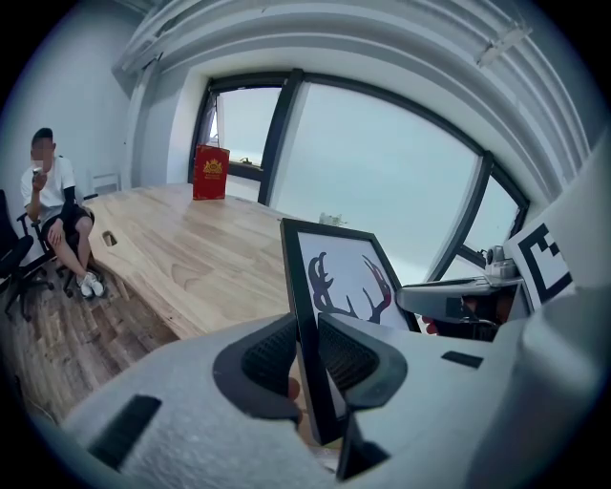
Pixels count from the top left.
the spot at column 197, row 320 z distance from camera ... 0.16 meters
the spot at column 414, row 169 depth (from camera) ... 0.83 meters
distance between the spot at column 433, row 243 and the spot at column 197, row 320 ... 1.49 meters
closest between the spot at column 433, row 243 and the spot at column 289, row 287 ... the spot at column 289, row 287
